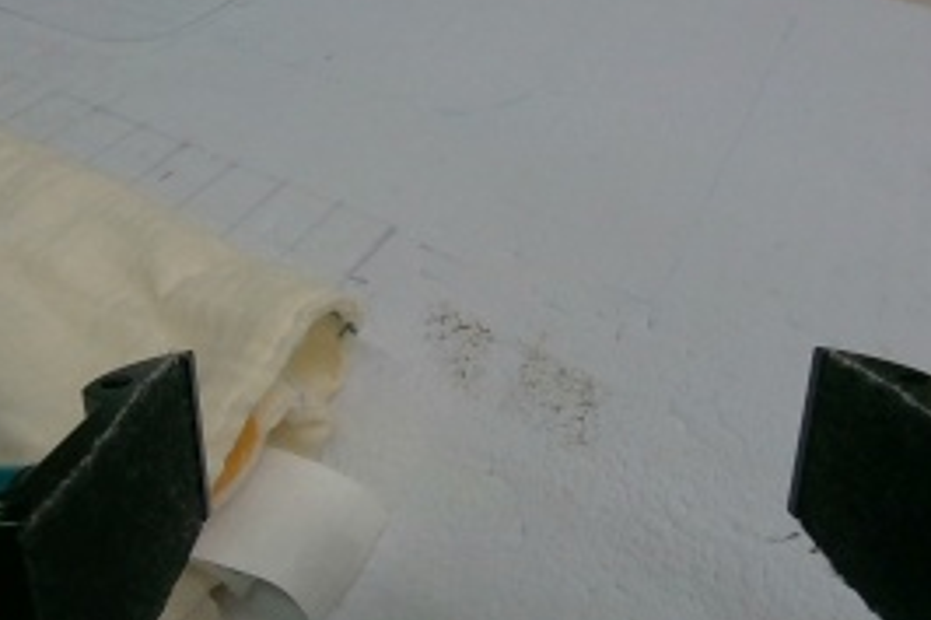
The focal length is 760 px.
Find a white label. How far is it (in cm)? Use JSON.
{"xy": [292, 541], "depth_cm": 15.0}
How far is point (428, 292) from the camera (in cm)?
20.5
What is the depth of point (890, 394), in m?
0.082
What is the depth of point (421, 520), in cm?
16.1
